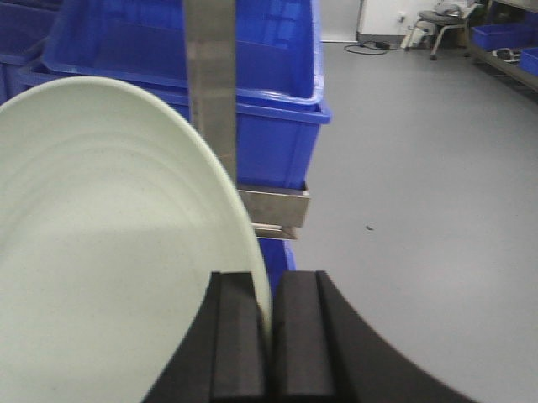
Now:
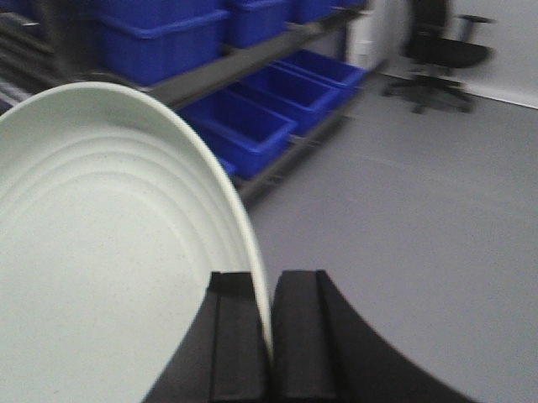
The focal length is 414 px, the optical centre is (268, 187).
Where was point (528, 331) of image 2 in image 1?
[508, 289]
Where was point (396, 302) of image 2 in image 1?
[388, 263]
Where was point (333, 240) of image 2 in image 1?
[334, 212]
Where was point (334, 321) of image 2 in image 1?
on the gripper
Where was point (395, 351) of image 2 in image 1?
on the gripper
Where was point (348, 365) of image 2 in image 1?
on the gripper
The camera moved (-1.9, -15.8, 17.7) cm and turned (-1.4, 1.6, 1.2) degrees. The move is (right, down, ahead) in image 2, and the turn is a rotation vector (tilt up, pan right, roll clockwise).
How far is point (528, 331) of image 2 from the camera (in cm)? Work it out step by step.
Same point in image 1: (508, 289)
Lens distortion: small
With the camera's turn undone = (508, 289) rotated by (1.4, -1.6, -1.2) degrees = (493, 272)
Disparity in y = 272 - 331 = -59 px
Pixels from centre = 272 - 187 = 85 px
Depth = (focal length * move down - pixels from centre * move ahead) / disparity = (414 * (-15.8) - 85 * 17.7) / (-59) = (-6541.2 - 1504.5) / (-59) = -8045.7 / (-59) = 136.4 cm
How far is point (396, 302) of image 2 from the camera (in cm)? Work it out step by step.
Same point in image 1: (388, 263)
Lens distortion: small
With the camera's turn undone = (388, 263) rotated by (1.4, -1.6, -1.2) degrees = (377, 250)
Disparity in y = 250 - 302 = -52 px
Pixels from centre = 250 - 187 = 63 px
Depth = (focal length * move down - pixels from centre * move ahead) / disparity = (414 * (-15.8) - 63 * 17.7) / (-52) = (-6541.2 - 1115.1) / (-52) = -7656.3 / (-52) = 147.2 cm
